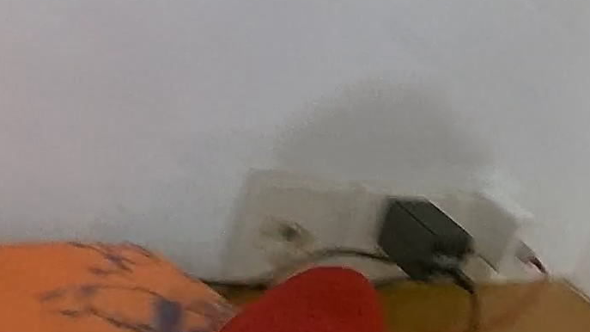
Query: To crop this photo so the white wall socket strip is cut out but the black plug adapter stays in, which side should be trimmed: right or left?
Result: left
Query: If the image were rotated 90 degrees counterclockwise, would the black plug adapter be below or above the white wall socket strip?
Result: above
